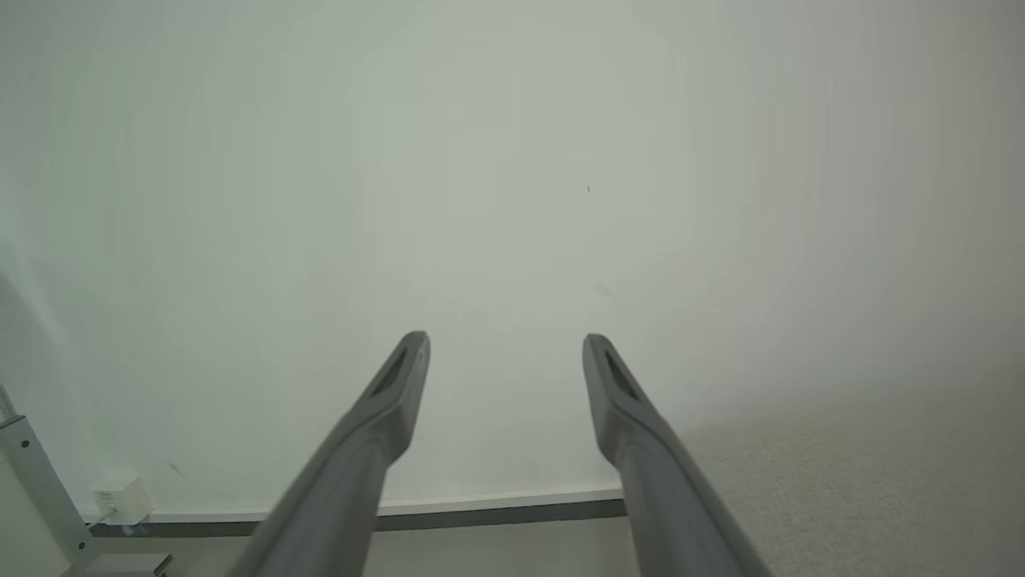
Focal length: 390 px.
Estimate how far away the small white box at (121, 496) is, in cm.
80.9
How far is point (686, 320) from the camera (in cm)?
61.9
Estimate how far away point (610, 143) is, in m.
0.55
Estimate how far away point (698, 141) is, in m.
0.54
